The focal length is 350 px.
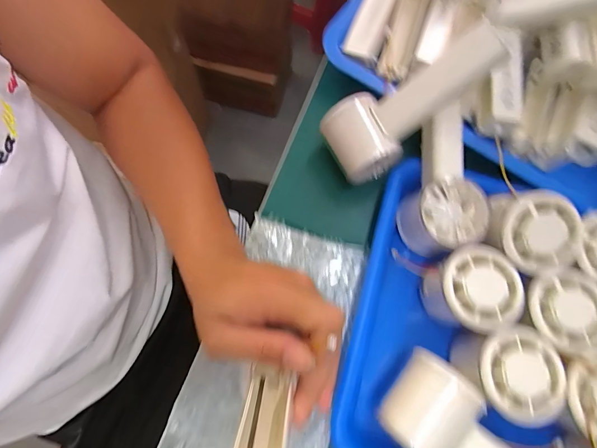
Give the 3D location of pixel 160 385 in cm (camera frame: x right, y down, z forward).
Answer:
(-18.8, 21.9, 47.2)

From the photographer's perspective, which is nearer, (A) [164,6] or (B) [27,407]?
(B) [27,407]

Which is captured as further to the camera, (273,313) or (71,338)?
(71,338)

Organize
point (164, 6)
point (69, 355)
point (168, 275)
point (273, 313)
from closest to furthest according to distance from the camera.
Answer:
1. point (273, 313)
2. point (69, 355)
3. point (168, 275)
4. point (164, 6)

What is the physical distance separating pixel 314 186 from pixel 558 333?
24.1cm

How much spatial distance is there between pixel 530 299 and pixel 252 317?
0.202 metres

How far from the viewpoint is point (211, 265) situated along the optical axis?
27.1cm

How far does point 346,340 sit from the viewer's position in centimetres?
29.0

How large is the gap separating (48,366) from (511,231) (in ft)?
1.193

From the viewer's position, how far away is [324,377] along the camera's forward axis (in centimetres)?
22.2

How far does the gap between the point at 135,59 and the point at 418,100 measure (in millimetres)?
247

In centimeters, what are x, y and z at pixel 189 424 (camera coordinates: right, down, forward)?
(-8.4, 15.6, 27.0)

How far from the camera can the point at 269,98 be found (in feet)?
3.482

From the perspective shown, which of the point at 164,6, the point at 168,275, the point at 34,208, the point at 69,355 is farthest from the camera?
the point at 164,6

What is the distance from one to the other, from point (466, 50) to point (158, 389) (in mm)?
517

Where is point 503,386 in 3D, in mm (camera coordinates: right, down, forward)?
(138, 109, 233)

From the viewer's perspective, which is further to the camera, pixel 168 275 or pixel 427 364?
pixel 168 275

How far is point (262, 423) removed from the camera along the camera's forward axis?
0.712 ft

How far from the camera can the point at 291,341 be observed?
20.5 centimetres

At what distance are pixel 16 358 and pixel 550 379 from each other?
0.376 meters

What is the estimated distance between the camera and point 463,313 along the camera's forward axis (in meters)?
0.248

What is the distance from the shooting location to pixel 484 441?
23.3 centimetres

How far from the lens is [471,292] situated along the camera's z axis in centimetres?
25.1
